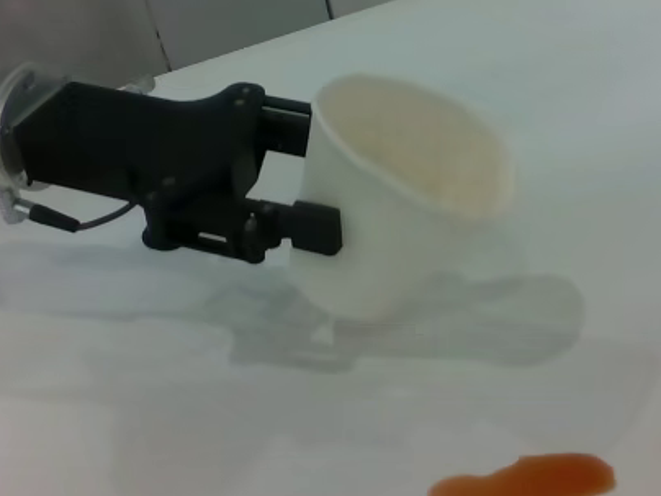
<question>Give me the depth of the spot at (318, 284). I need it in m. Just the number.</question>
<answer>0.38</answer>
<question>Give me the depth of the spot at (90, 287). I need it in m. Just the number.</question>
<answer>0.51</answer>
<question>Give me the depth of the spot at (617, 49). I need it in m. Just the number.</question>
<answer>0.64</answer>
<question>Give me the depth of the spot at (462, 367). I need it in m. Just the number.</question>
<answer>0.40</answer>
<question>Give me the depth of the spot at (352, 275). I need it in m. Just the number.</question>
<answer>0.37</answer>
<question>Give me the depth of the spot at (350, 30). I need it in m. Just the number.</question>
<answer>0.78</answer>
